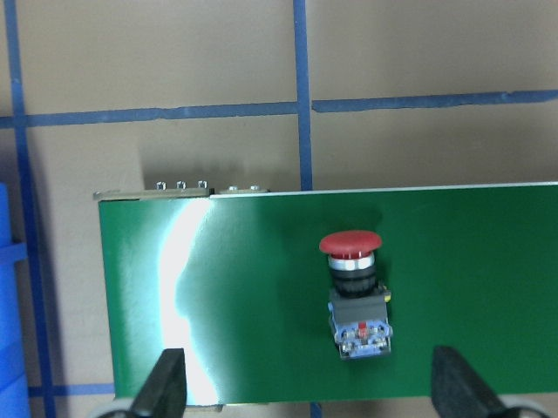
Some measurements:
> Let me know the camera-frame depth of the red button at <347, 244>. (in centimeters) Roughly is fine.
26
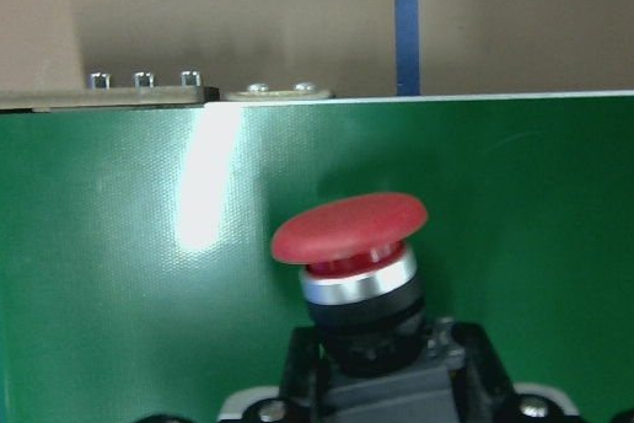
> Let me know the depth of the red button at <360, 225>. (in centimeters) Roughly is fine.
15
